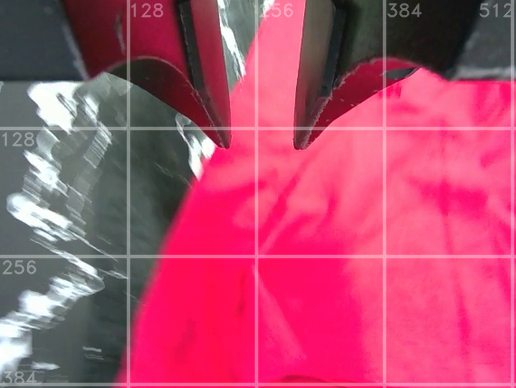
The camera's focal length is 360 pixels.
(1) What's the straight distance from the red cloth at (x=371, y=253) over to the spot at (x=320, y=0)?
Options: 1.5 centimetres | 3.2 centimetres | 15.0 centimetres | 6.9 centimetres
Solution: 15.0 centimetres
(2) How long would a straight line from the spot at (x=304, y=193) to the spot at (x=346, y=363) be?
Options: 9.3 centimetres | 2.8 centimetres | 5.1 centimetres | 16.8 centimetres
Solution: 9.3 centimetres
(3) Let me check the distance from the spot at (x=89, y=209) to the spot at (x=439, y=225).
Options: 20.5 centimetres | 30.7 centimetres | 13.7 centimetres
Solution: 20.5 centimetres
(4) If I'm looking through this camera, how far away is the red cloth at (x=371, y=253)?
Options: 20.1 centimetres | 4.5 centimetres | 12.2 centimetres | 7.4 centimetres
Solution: 20.1 centimetres
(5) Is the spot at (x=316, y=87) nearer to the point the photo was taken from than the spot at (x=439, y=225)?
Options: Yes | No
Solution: Yes
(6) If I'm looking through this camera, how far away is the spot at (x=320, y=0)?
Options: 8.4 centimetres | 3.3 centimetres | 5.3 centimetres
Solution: 8.4 centimetres
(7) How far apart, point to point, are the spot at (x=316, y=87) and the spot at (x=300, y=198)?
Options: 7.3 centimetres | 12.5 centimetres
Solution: 12.5 centimetres
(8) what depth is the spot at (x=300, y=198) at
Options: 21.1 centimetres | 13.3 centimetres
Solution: 21.1 centimetres
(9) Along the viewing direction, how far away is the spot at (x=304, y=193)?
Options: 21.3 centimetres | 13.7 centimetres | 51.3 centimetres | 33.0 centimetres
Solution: 21.3 centimetres
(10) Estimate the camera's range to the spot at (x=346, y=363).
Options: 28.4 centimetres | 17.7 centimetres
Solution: 17.7 centimetres
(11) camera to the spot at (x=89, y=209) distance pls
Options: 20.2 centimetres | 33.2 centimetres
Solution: 20.2 centimetres
